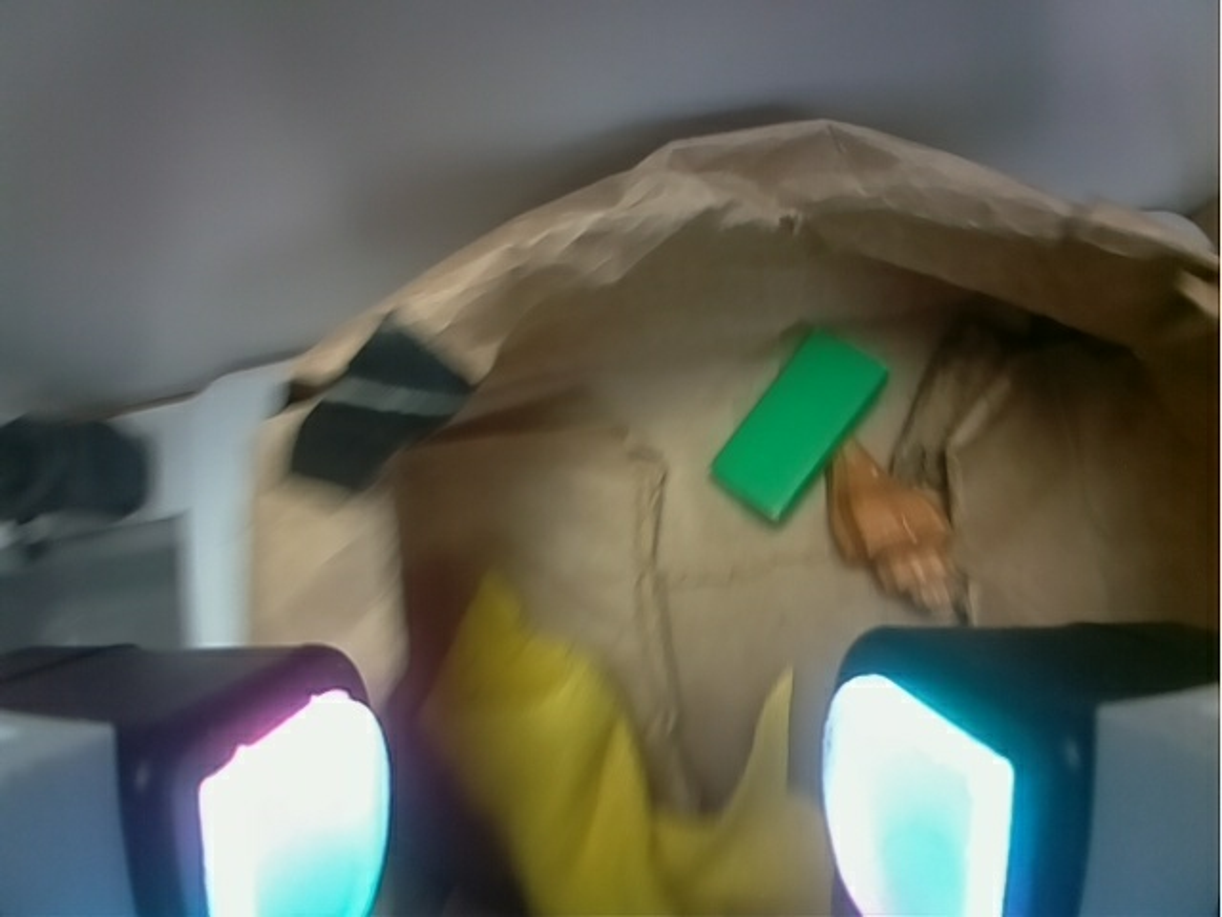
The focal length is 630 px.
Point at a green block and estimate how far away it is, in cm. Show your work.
Position in the image: (829, 383)
Opposite edges: (741, 499), (855, 348)
Size in the image = √((855 − 741)² + (499 − 348)²) = 189 px
Actual size ≈ 6.2 cm
Distance from the camera = focal length × actual size / size in the image = 630 × 6.2 / 189 = 20.7 cm
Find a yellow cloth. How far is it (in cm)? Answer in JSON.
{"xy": [527, 721], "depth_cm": 16.8}
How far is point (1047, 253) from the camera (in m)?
0.13
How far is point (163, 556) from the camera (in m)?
0.25
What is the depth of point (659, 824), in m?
0.18
